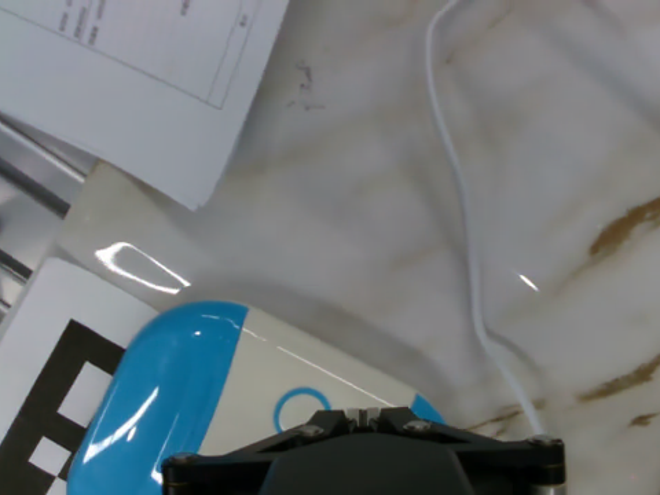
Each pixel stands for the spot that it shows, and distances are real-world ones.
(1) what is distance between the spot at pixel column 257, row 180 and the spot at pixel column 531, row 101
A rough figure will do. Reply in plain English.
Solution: Straight-line distance, the spot at pixel column 257, row 180 to the spot at pixel column 531, row 101: 13 centimetres.
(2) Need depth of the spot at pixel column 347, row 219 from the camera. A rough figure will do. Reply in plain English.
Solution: The spot at pixel column 347, row 219 has a depth from the camera of 29 centimetres.
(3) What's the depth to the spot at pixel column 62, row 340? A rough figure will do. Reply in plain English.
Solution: The distance between the camera and the spot at pixel column 62, row 340 comes out to 31 centimetres.
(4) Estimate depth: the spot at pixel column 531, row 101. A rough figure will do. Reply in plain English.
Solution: The camera sees the spot at pixel column 531, row 101 at a depth of 28 centimetres.
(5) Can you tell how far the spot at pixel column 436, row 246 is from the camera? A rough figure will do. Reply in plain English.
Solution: Relative to the camera, the spot at pixel column 436, row 246 sits at a depth of 29 centimetres.
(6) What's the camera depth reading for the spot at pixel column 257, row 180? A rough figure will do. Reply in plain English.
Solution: Looking through the camera, the spot at pixel column 257, row 180 is about 29 centimetres away.
